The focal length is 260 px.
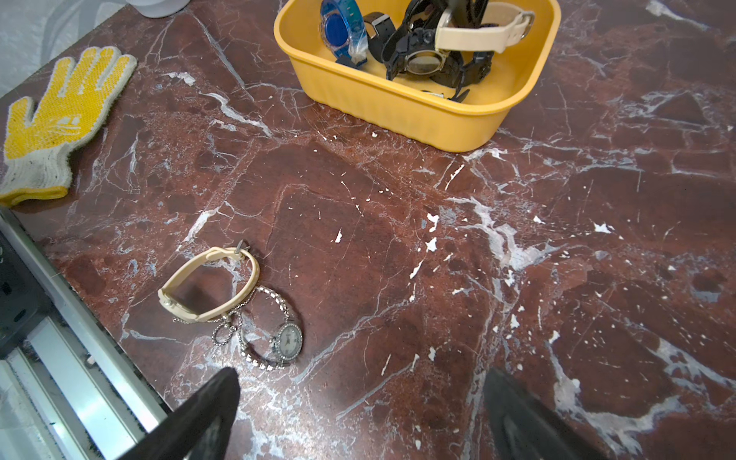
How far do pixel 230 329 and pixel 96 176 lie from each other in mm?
243

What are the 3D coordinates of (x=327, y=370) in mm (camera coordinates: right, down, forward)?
(-25, 100, 201)

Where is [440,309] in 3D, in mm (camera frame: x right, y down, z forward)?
(65, 59, 209)

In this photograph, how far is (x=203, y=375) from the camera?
20.8cm

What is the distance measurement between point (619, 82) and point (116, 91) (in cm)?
59.0

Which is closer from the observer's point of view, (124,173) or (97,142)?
(124,173)

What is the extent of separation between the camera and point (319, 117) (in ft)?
0.961

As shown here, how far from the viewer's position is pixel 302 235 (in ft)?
0.798

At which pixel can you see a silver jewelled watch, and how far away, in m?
[286, 342], 0.196 m

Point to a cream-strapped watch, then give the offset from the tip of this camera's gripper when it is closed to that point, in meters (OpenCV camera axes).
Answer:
[211, 286], offset (-0.134, -0.004, 0.139)

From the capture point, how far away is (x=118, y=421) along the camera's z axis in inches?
7.90

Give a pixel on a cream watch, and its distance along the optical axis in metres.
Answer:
(470, 39), 0.210 metres

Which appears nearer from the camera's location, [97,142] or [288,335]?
[288,335]

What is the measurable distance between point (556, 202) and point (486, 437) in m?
0.187

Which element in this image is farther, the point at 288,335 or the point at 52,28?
the point at 52,28

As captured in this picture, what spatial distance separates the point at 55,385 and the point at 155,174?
19.3 cm

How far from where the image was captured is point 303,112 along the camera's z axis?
11.75 inches

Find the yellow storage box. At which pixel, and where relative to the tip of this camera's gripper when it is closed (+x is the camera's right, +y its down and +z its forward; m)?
(398, 107), offset (0.034, -0.154, 0.137)

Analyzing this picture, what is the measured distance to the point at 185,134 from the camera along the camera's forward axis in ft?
0.996

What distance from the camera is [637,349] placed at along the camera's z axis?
0.613ft

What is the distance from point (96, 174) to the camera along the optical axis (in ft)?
0.965
